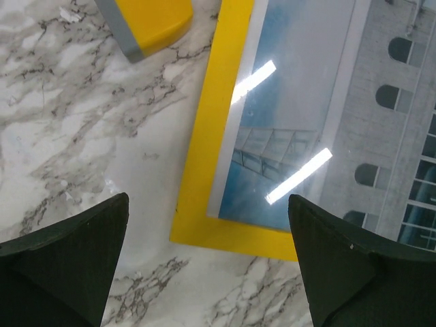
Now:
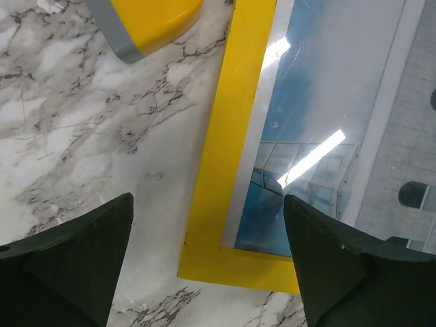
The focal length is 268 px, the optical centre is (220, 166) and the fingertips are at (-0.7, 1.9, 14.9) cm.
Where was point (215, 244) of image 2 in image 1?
[202, 215]
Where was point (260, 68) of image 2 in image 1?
[238, 68]
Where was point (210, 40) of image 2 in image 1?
[198, 46]
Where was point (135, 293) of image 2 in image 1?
[131, 261]
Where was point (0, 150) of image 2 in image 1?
[21, 132]
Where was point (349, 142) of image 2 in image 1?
[312, 129]
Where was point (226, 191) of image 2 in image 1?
[211, 167]
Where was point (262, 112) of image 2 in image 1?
[240, 103]
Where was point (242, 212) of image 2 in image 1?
[225, 187]
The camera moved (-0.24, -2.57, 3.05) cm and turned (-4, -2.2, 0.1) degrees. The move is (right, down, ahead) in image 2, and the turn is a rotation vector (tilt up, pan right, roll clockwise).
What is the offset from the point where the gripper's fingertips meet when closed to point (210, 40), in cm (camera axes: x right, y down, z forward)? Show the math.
In image 1: (198, 46)
Lens distortion: small
With the camera's turn undone = (198, 46) rotated by (4, 2.2, -0.1) degrees = (208, 23)
Parallax in y = 23 - 40 = -17 px
Pixels from centre = 23 - 166 = -143 px
Depth = (focal length * move down - pixels from centre * move ahead) / parallax = (268 * (-2.57) - (-143) * 3.05) / (-17) = (-688.76 - (-436.15)) / (-17) = -252.61 / (-17) = 14.9 cm
Right of the camera = (x - centre x) * depth / focal length = (210 - 220) * 14.9 / 268 = -0.6 cm
Down from the camera = (y - centre y) * depth / focal length = (40 - 166) * 14.9 / 268 = -7.0 cm
Offset = (right, down, depth) - fingertips = (-0.6, -7.0, 14.9) - (-0.7, 1.9, 14.9) = (0.1, -8.9, 0.0) cm
Would the fingertips close on that exact spot? no
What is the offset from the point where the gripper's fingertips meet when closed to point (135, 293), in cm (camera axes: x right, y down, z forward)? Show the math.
In image 1: (131, 261)
Lens distortion: small
With the camera's turn undone = (131, 261) rotated by (4, 2.2, -0.1) degrees = (144, 240)
Parallax in y = 240 - 293 = -53 px
Pixels from centre = 240 - 166 = 74 px
Depth = (focal length * move down - pixels from centre * move ahead) / parallax = (268 * (-2.57) - 74 * 3.05) / (-53) = (-688.76 - 225.7) / (-53) = -914.46 / (-53) = 17.3 cm
Right of the camera ≈ -5.6 cm
Down from the camera ≈ 8.3 cm
Offset = (right, down, depth) - fingertips = (-5.6, 8.3, 17.3) - (-0.7, 1.9, 14.9) = (-4.9, 6.4, 2.4) cm
Would the fingertips close on that exact spot? no
